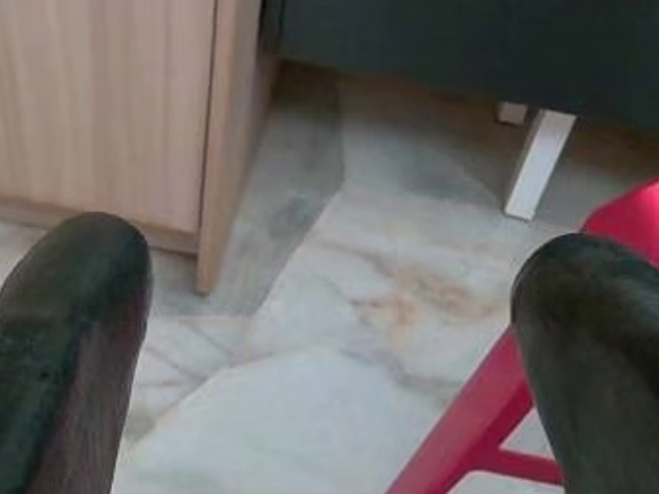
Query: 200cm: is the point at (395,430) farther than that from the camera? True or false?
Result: False.
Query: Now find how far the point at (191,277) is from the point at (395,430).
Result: 29.8cm.
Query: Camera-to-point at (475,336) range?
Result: 95.3cm.
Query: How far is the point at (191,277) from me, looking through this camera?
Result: 94.1cm.
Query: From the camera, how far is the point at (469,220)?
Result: 111.8cm.
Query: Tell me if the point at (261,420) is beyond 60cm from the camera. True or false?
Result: True.
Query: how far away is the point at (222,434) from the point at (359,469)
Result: 13.9cm.
